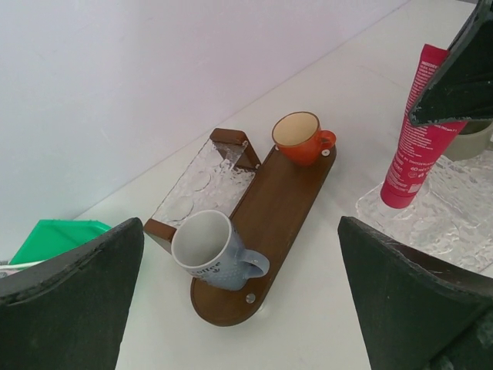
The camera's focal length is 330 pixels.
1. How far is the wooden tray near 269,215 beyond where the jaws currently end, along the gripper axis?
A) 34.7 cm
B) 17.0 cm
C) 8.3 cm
B) 17.0 cm
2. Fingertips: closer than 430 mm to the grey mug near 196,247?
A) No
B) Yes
B) Yes
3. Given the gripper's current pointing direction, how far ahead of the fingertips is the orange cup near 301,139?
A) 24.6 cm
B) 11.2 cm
A) 24.6 cm
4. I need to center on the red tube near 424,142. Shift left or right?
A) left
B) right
B) right
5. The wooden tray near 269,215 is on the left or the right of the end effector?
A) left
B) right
B) right
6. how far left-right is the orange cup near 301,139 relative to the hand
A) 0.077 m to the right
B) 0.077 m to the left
A) 0.077 m to the right
